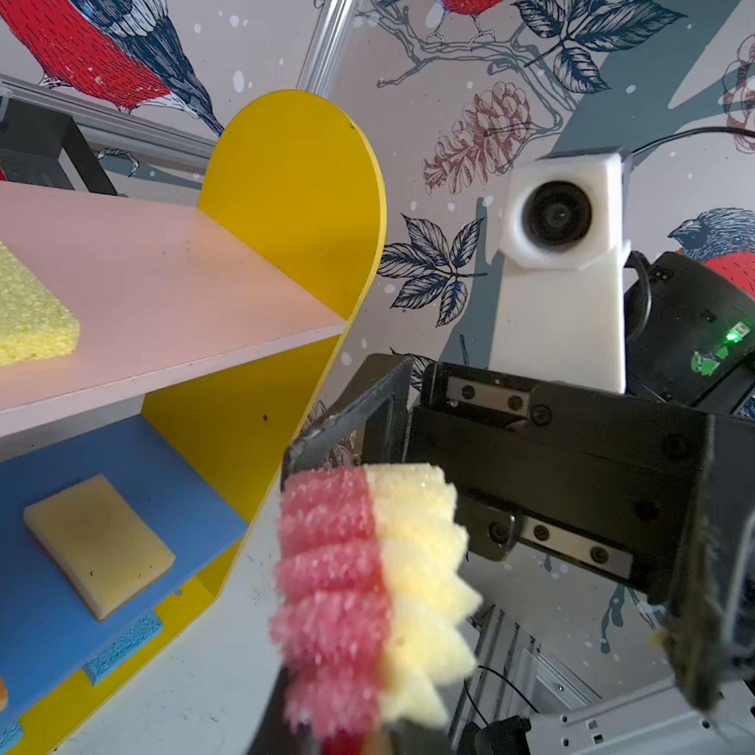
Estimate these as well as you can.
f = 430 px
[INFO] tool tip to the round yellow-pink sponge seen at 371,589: 2.5 cm
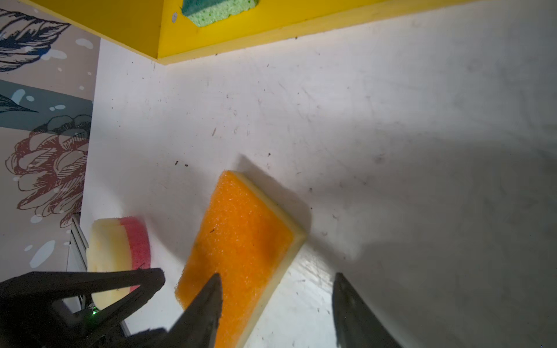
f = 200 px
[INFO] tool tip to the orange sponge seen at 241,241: 4.0 cm
